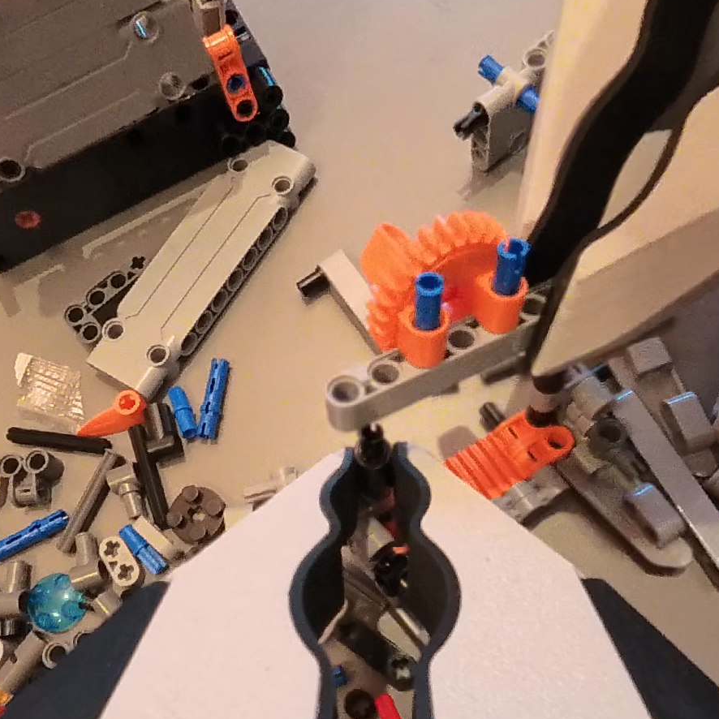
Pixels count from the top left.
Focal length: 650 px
Which one is closer to the lens, the spot at <462, 334> or the spot at <410, 97>, in this image?
the spot at <462, 334>
whats closer to the camera the spot at <644, 544> or the spot at <512, 601>
the spot at <512, 601>
How far does the spot at <88, 560> lie from the point of view of this shot, in millimetres?
roughly 170 mm
Could you figure out which of the spot at <171, 706> and the spot at <384, 448> is farther away?
the spot at <384, 448>
From the spot at <171, 706>, how far is the spot at <512, 601>, in millimetres?
roughly 46 mm
